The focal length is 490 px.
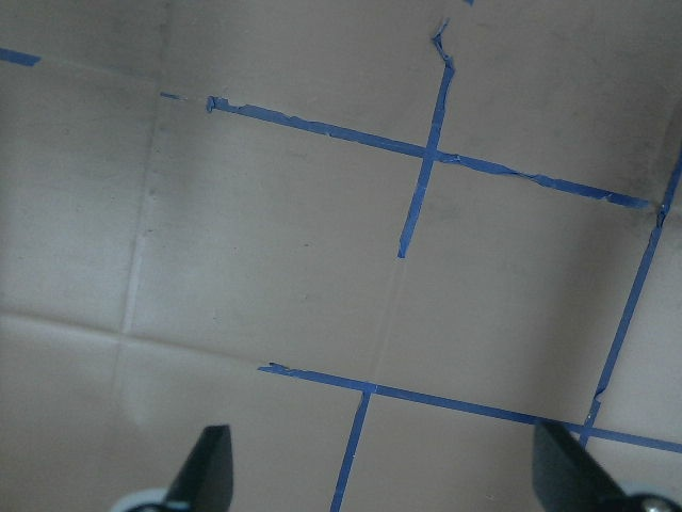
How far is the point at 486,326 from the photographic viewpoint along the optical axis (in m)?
0.492

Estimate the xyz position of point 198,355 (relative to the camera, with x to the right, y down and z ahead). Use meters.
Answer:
(-0.147, 0.102, 0.488)

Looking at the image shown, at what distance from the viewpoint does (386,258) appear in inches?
18.71

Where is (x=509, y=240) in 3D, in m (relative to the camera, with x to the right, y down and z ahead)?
(0.157, -0.012, 0.476)

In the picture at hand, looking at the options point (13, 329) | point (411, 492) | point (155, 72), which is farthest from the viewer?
point (411, 492)

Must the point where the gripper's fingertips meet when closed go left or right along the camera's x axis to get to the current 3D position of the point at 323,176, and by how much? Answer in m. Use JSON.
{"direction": "left", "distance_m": 0.033}

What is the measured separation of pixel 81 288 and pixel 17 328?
77mm

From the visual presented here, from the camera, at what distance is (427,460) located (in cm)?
51.8

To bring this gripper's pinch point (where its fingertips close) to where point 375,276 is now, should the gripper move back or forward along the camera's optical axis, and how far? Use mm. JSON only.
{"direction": "forward", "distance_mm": 319}

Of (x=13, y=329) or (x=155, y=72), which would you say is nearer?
(x=155, y=72)

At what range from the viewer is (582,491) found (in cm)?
11.4

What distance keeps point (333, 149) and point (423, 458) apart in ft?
1.085

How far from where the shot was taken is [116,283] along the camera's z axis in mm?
472

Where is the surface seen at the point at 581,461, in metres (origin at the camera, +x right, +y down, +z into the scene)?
(0.057, 0.051, 0.119)

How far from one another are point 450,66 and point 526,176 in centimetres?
12.5

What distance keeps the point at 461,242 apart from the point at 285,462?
11.43 inches

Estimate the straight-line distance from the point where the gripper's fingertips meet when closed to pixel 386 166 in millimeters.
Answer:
331

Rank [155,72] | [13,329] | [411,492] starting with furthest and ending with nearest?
[411,492] > [13,329] > [155,72]

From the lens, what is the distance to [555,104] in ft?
1.488

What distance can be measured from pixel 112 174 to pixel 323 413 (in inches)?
12.14

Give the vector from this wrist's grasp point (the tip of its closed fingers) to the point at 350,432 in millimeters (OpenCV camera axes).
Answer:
(-8, 126, 350)

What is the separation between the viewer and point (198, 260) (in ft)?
1.542

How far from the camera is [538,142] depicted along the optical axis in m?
0.460

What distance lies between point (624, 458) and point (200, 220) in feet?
1.664

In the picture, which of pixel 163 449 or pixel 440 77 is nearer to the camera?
pixel 440 77

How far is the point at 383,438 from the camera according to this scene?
51.2 centimetres

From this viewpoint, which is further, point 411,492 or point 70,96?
point 411,492
